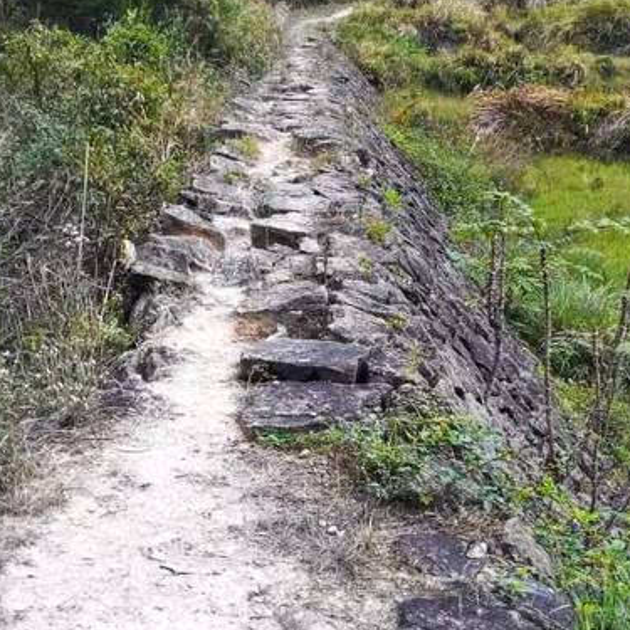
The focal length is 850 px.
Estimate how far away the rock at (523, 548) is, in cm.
271.5
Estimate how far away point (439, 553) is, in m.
2.598
